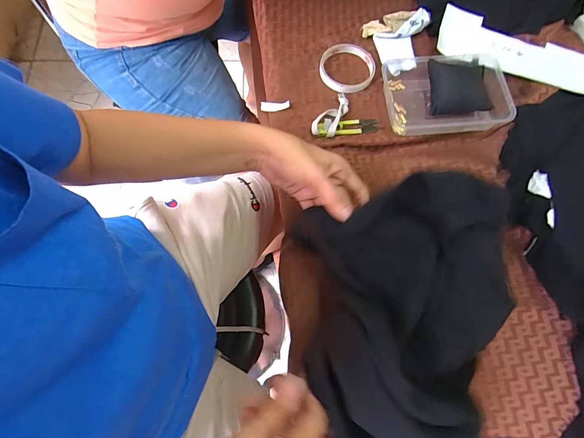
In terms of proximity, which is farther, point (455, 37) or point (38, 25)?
point (38, 25)

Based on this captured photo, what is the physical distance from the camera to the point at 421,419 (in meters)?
0.286

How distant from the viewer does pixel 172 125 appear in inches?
13.76

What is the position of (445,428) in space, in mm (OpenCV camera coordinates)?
(136, 186, 287)

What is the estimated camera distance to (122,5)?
543 millimetres

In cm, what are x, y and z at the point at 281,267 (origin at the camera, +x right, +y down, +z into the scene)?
(-1.5, 6.6, 44.2)

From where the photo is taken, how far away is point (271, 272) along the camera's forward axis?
1070 mm

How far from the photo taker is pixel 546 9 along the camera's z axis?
1.626ft

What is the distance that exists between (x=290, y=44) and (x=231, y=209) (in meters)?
0.281

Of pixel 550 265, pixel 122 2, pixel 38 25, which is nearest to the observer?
pixel 550 265

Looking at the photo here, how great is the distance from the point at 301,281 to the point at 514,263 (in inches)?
11.29

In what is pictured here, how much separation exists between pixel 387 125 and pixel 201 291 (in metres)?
0.377

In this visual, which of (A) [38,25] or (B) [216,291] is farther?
(A) [38,25]

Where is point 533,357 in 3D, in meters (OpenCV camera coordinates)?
(0.304, 0.173, 0.406)

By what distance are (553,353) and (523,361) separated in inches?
1.53

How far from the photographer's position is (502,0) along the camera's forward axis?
1.678 feet

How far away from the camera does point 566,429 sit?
380mm

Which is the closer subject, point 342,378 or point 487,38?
point 342,378

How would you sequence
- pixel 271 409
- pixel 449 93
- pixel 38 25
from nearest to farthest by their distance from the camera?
1. pixel 271 409
2. pixel 449 93
3. pixel 38 25

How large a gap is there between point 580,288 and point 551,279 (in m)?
0.028

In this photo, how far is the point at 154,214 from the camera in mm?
492

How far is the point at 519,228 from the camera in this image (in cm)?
44.9

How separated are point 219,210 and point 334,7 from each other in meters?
0.393
